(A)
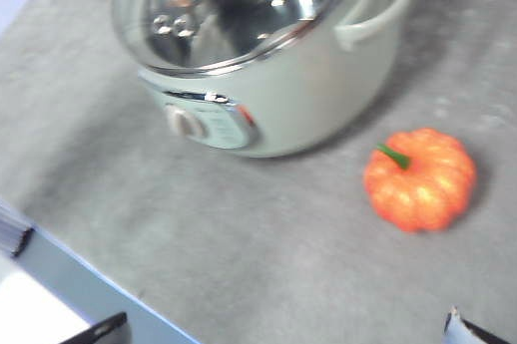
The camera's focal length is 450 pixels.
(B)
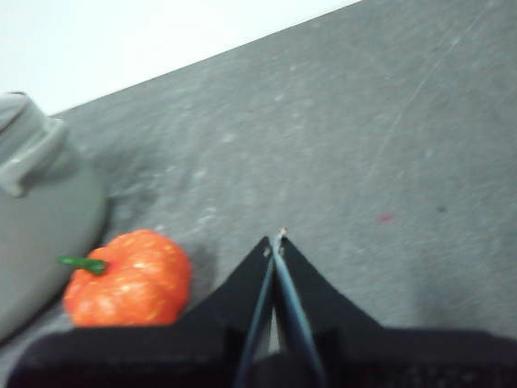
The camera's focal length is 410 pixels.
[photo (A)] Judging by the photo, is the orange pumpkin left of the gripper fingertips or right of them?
right
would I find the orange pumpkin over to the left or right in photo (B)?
left
